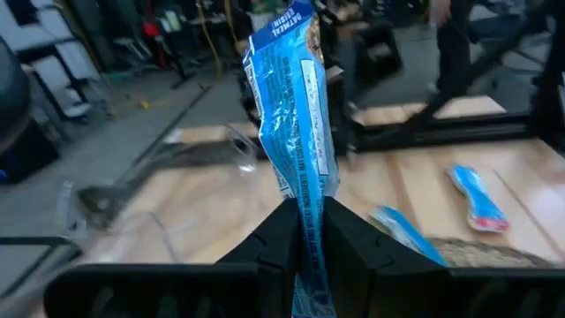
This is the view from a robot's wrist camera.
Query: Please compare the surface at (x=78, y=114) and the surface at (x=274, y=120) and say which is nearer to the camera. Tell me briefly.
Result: Looks like the surface at (x=274, y=120).
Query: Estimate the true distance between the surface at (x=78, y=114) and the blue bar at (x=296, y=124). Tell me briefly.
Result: About 431.8cm, straight-line.
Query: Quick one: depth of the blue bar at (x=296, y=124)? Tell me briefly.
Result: The camera is 9.8cm from the blue bar at (x=296, y=124).
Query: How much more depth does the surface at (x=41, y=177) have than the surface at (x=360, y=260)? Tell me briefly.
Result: Around 251.1cm deeper.
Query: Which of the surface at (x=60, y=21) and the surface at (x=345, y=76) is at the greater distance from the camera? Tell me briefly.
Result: The surface at (x=60, y=21), by depth.
